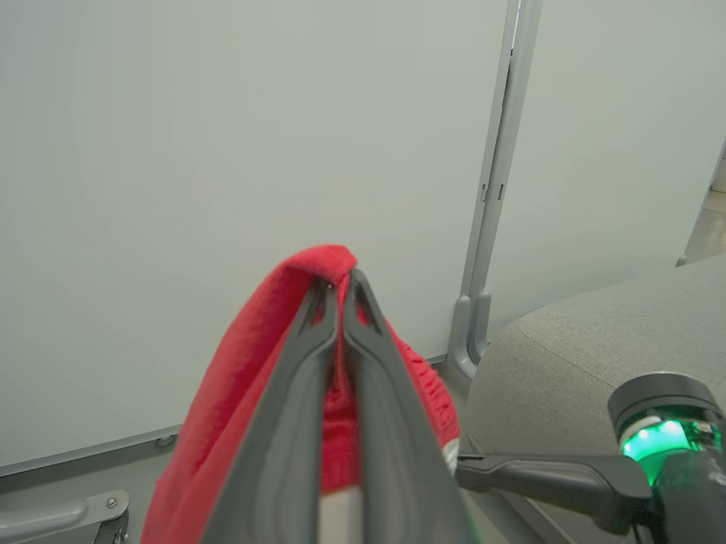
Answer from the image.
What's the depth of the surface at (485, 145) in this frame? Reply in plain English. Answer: The surface at (485, 145) sits about 75.5 cm away.
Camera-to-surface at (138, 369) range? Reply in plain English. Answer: About 56.7 cm.
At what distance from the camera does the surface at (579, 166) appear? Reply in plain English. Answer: I'd say 90.4 cm.
